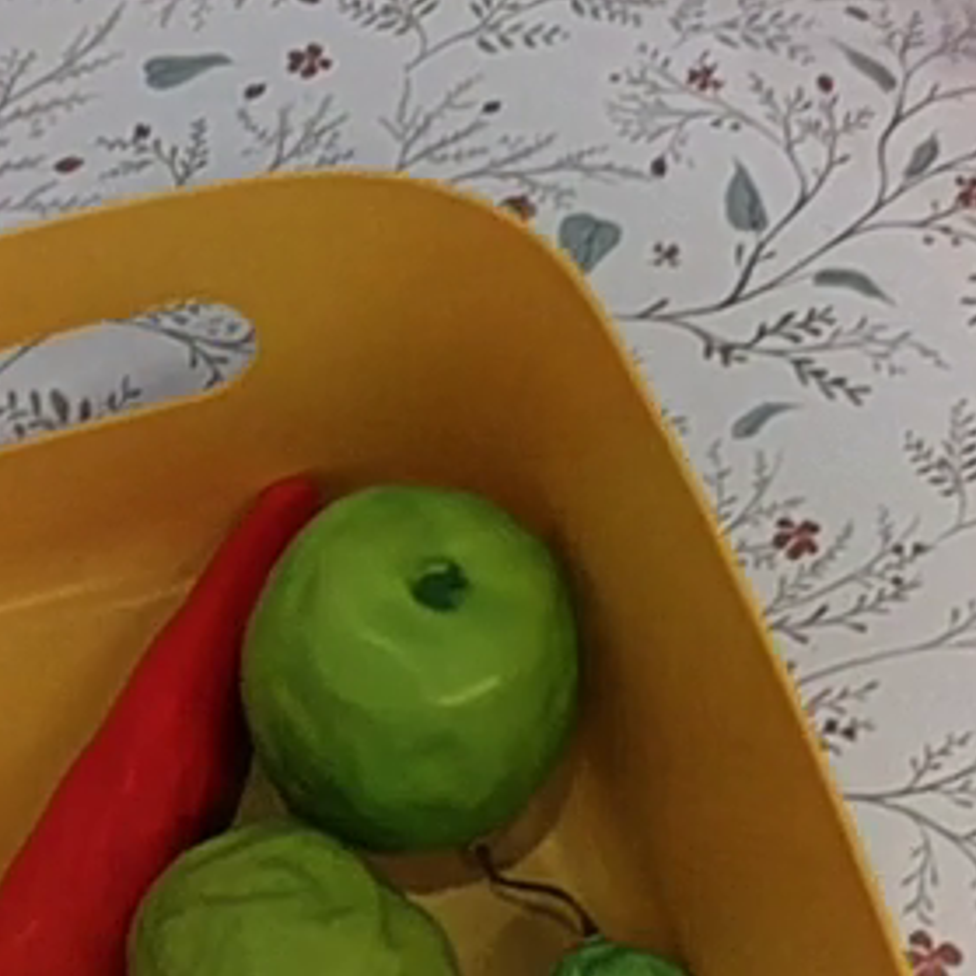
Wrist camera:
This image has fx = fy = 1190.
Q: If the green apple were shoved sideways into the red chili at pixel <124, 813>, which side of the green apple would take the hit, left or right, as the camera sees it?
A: left
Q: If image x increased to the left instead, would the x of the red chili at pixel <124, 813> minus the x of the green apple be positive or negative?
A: positive
